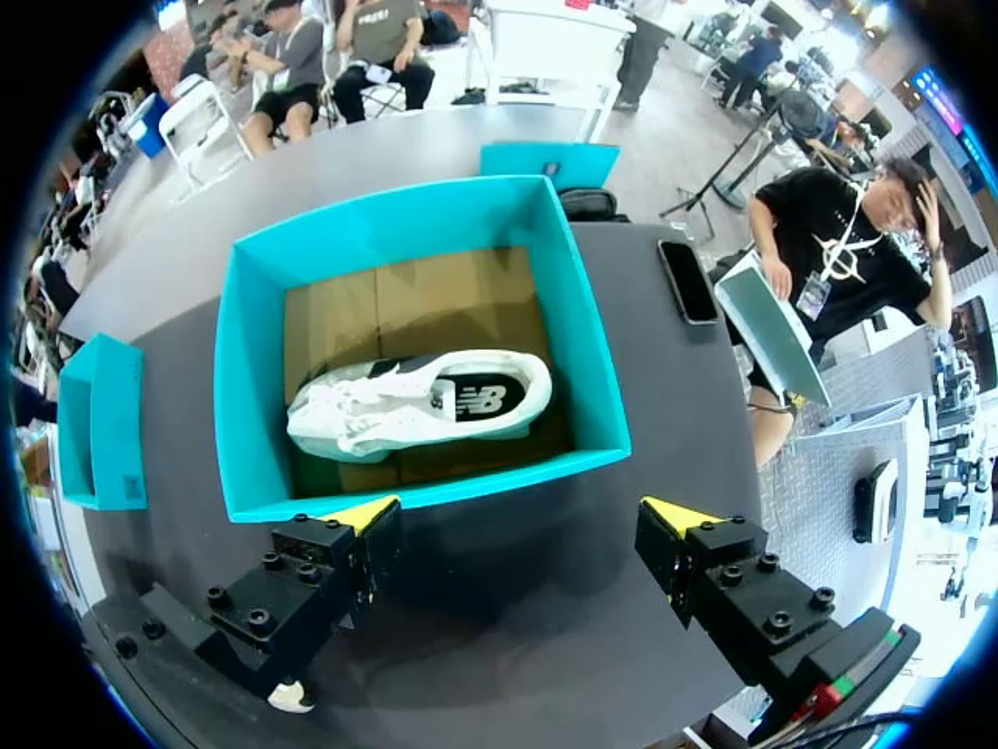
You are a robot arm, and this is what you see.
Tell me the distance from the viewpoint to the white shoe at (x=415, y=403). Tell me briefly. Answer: In this image, the depth of the white shoe at (x=415, y=403) is roughly 277 mm.
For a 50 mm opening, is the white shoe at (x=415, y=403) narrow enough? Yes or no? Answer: no
